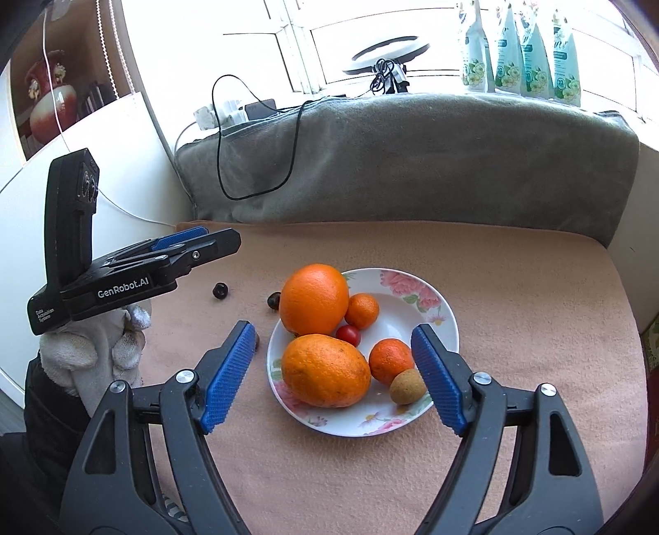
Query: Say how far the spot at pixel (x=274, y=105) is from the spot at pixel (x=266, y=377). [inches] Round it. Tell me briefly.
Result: The distance is about 18in.
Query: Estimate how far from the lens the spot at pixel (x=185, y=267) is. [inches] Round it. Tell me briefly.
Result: It's 6in away.
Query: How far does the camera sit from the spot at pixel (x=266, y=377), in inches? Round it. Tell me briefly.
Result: Looks like 9in.
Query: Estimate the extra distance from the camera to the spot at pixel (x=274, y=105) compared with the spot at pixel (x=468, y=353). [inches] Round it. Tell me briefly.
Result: 8in.
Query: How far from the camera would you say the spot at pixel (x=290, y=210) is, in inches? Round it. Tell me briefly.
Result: Depth: 16in.
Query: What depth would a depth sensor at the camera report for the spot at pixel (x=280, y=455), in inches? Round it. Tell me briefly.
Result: Looks like 7in.
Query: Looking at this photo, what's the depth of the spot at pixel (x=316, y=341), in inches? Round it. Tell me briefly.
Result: Somewhere near 7in.
